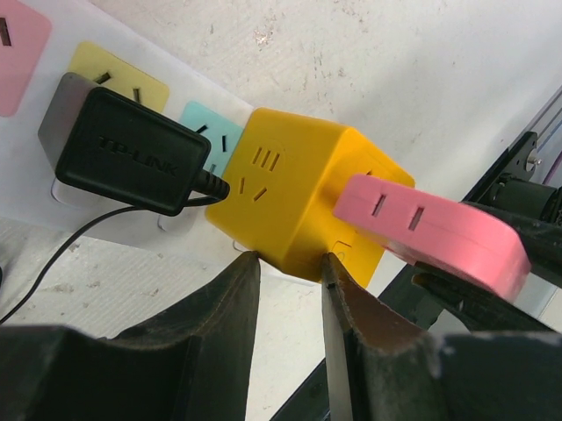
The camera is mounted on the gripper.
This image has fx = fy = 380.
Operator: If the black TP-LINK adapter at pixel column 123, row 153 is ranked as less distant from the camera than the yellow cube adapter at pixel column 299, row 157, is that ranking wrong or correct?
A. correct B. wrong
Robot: A
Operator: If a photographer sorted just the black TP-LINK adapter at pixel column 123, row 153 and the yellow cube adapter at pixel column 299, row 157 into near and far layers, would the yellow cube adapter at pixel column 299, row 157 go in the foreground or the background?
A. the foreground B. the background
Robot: B
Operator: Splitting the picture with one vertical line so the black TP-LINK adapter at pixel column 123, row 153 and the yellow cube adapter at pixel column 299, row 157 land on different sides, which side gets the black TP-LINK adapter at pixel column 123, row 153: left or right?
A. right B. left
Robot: B
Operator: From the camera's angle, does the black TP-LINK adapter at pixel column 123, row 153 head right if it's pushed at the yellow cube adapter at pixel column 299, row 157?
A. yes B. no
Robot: A
